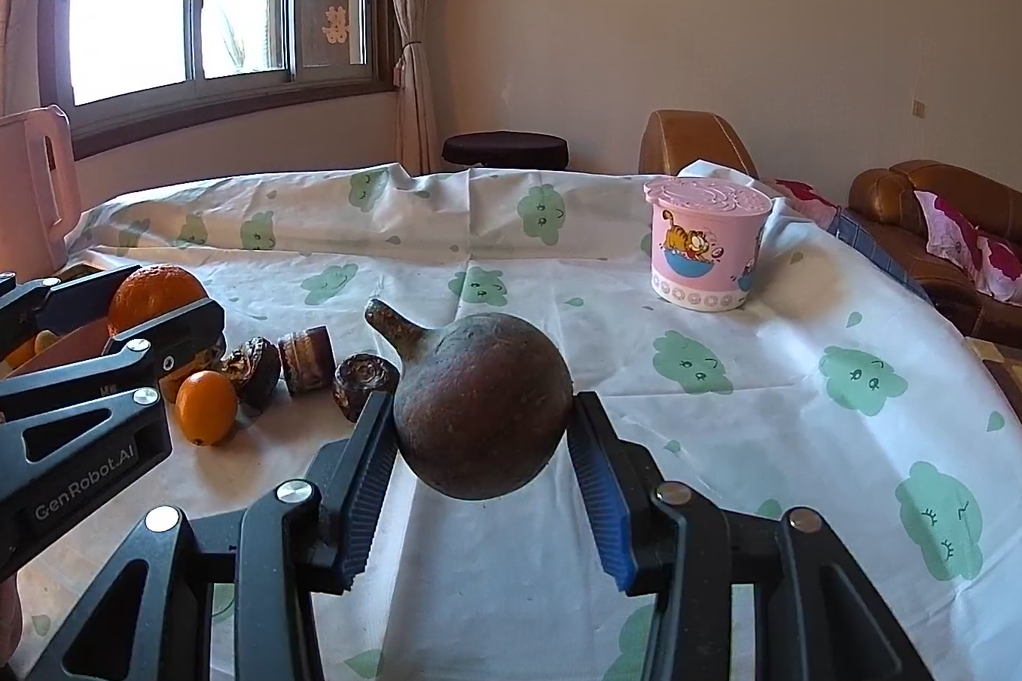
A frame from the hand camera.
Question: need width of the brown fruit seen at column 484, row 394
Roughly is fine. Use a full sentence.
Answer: The width of the brown fruit seen at column 484, row 394 is 0.04 meters.

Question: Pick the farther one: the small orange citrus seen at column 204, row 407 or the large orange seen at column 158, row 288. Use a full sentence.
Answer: Of the small orange citrus seen at column 204, row 407 and the large orange seen at column 158, row 288, the more distant from the viewpoint is the small orange citrus.

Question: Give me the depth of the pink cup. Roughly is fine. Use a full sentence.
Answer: The camera is separated from the pink cup by 0.29 meters.

